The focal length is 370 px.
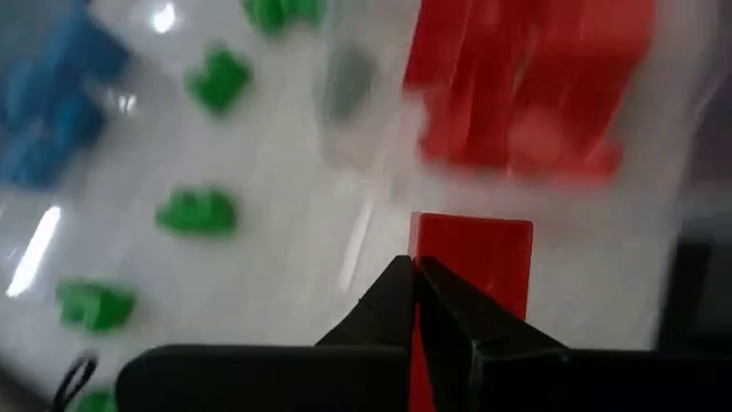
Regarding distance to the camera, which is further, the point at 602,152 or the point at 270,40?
the point at 270,40

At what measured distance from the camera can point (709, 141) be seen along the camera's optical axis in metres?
0.246

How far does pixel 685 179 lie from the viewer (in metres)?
0.246

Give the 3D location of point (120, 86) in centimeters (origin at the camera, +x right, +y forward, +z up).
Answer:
(-30.5, 44.9, 15.1)

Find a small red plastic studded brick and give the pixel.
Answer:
(472,262)

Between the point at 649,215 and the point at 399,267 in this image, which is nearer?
the point at 399,267

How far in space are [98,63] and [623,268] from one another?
55.4cm

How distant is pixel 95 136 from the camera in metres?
0.435

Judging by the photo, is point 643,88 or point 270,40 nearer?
point 643,88

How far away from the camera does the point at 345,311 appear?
299 mm

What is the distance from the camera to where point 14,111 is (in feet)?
1.212

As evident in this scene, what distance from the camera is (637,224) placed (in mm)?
249

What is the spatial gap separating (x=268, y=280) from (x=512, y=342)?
0.294 meters

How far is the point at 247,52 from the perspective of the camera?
403 mm

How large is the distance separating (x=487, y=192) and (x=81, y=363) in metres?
0.426

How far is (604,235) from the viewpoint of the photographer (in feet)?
0.831

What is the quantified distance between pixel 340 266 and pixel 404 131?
12.8 cm

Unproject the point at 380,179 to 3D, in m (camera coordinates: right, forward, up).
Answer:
(0.009, 0.317, 0.026)
